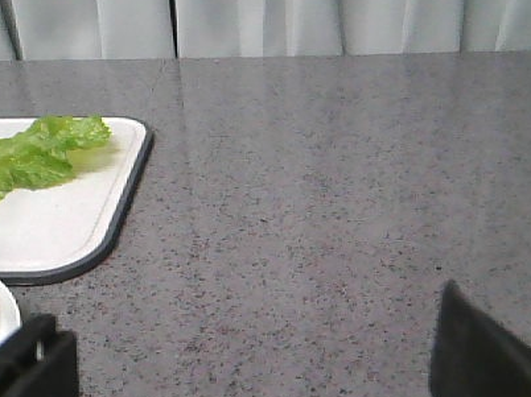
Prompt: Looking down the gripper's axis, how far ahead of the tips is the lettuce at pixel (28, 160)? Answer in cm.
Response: 40.2

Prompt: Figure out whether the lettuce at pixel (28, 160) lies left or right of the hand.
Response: left

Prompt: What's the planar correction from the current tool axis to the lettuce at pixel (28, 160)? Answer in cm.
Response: left 17.6; down 10.1

